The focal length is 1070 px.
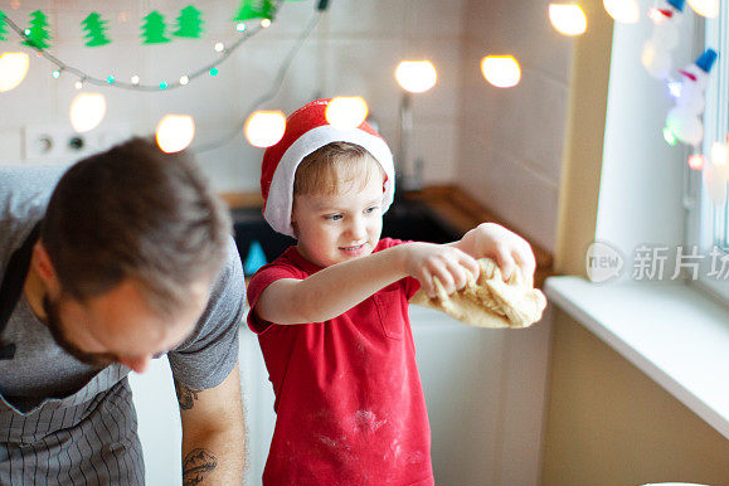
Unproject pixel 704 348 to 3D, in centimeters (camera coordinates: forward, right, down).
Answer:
(182, 58, 18)

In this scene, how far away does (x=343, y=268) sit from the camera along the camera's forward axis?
1312 mm

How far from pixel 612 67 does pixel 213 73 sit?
855 millimetres

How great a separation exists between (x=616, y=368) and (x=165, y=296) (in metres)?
1.26

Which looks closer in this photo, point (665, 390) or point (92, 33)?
point (665, 390)

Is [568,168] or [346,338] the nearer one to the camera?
[346,338]

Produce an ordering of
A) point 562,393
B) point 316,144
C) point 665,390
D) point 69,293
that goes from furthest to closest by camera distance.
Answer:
1. point 562,393
2. point 665,390
3. point 316,144
4. point 69,293

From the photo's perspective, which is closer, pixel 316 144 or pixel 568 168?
pixel 316 144

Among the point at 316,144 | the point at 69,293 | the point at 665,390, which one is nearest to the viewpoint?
the point at 69,293

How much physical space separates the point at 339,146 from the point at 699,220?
911 mm

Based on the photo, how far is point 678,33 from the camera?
1.95m

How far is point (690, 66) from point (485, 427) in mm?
851

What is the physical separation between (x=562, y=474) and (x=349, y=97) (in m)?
0.98

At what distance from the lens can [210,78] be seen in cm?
245

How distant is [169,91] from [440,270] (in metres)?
1.36

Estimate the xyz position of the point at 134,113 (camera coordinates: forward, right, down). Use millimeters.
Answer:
(2428, -520, -291)

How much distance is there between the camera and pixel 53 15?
7.54ft

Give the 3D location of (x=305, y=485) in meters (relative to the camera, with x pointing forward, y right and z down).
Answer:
(1.49, -0.08, 0.34)

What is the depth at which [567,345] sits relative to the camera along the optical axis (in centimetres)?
219

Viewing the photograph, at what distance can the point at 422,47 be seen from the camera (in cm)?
256

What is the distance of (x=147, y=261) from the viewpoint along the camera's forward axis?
0.94 meters

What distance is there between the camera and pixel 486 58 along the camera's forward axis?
2.46 meters

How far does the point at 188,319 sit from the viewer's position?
999 mm
